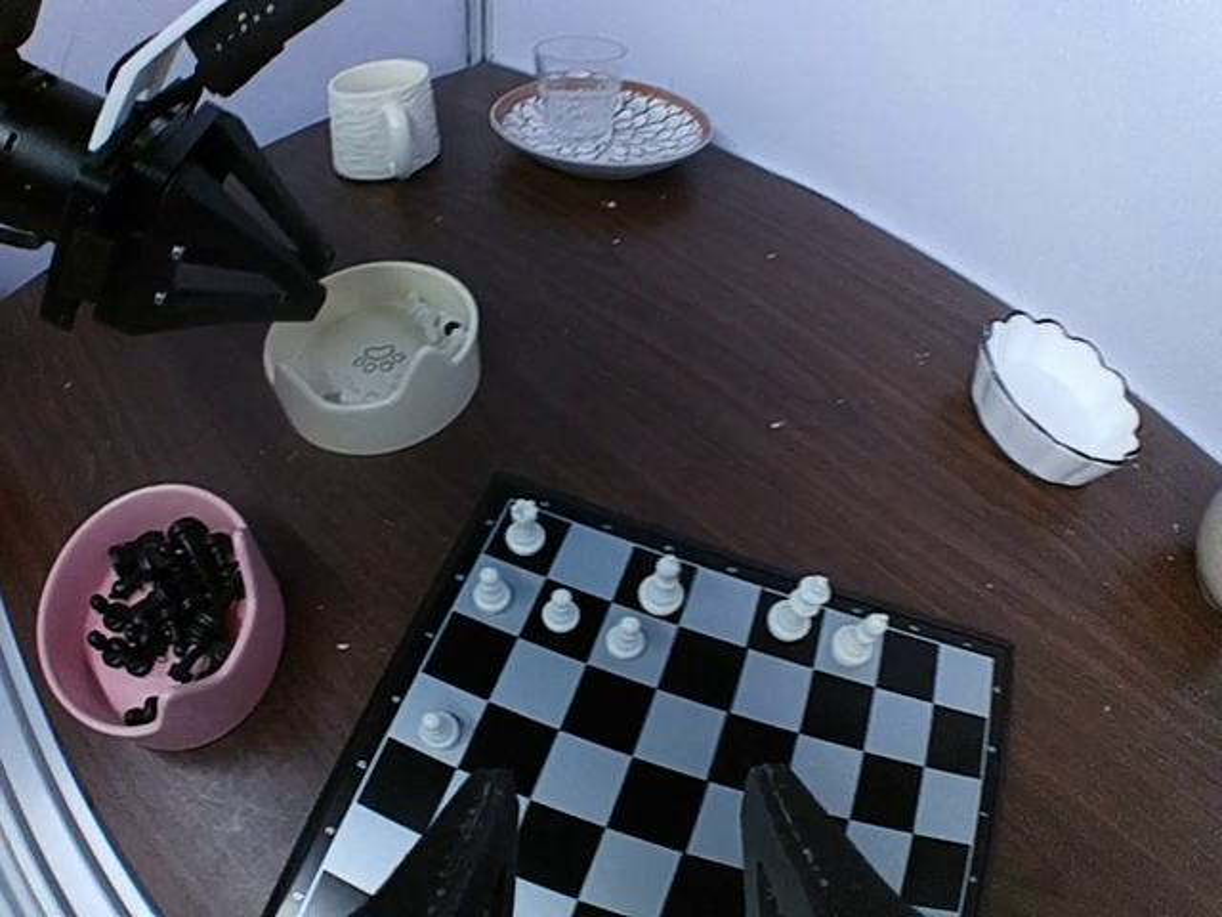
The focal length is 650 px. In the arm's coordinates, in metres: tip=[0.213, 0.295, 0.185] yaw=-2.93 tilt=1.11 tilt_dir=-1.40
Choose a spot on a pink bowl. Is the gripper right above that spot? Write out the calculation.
Pink bowl: pixel (197, 711)
Spot straight below the gripper: (597, 863)
Gap right in the picture ≈ -0.165 m
Gap up in the picture ≈ 0.038 m
Picture right, in the arm's axes = (cos(yaw), sin(yaw)) = (cos(-2.93), sin(-2.93)) = (-0.978, -0.210)
Picture up, in the arm's axes = (-sin(yaw), cos(yaw)) = (0.210, -0.978)
Move = gap right × picture right + gap up × picture up = -0.165 × (-0.978, -0.210) + 0.038 × (0.210, -0.978) = (0.169, -0.003) m
Goal = tip + move = (0.213, 0.295) + (0.169, -0.003) = (0.382, 0.292) m
Length of the move = √(0.169² + (-0.003)²) = 0.169 m
Lined up (within 0.02 m)? 0.169 ≥ 0.02, so no
